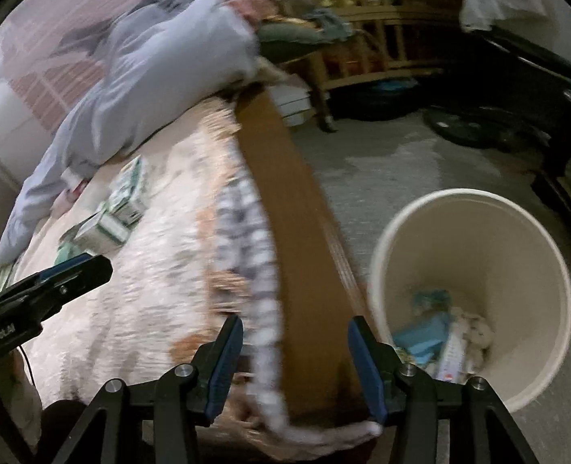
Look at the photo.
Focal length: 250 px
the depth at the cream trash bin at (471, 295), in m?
0.37
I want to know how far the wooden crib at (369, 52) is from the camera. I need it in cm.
78
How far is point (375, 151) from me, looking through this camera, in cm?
89
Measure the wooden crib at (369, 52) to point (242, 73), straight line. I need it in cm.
75
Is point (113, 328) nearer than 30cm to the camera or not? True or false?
true
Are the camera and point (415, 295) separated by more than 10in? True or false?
true
